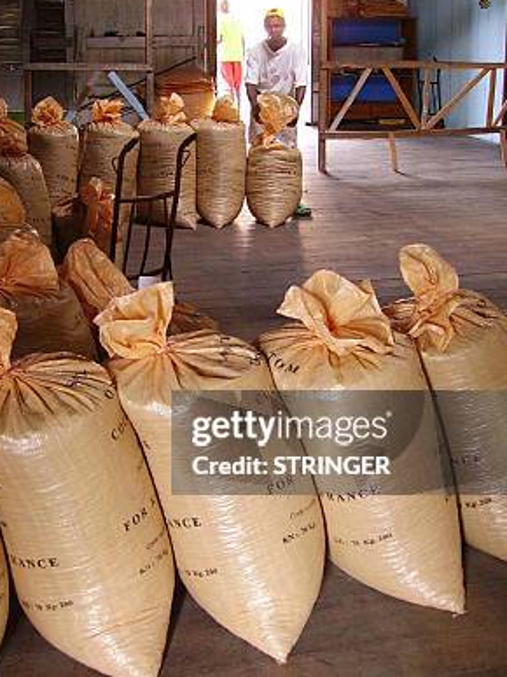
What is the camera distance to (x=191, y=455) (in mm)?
1921

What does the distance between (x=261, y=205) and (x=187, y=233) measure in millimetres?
543

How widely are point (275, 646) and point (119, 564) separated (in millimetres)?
349

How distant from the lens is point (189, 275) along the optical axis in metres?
5.12

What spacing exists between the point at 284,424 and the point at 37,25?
10098 mm

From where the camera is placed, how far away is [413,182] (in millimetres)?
8307

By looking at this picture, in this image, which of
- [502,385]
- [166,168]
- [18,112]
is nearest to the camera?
[502,385]

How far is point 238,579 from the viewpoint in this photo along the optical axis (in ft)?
6.49

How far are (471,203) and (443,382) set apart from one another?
5314 mm

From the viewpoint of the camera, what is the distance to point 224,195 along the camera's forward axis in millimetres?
6287

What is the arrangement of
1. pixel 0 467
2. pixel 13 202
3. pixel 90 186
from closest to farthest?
pixel 0 467 → pixel 13 202 → pixel 90 186

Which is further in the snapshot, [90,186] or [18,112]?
[18,112]

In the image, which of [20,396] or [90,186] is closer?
[20,396]

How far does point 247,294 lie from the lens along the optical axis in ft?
15.5

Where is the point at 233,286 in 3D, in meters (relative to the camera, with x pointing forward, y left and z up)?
(4.90, 0.10, 0.26)

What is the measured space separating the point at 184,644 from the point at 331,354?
65 centimetres

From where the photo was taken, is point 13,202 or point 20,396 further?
point 13,202

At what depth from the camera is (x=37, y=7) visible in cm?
1107

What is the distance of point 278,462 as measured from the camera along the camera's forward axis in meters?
2.02

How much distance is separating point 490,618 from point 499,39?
9819mm

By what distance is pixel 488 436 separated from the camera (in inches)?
87.9

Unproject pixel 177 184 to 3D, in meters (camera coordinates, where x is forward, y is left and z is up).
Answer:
(3.76, 0.29, 0.59)

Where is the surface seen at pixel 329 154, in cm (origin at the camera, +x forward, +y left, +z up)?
(1002, -78, 187)
